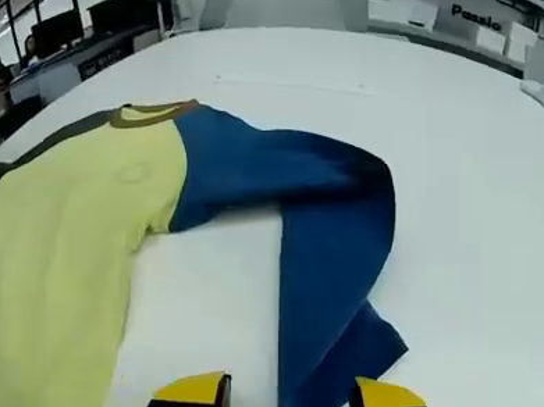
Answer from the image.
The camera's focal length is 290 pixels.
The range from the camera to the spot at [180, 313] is 153 mm.
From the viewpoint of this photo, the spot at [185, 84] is 448 mm away.
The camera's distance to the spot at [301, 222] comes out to 194 mm.
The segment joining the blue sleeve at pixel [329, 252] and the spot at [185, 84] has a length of 403 mm.
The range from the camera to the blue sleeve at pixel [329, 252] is 170 mm.
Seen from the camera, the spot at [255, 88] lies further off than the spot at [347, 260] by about 240 mm.
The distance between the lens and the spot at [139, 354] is 133 mm.
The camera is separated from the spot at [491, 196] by 219 mm.
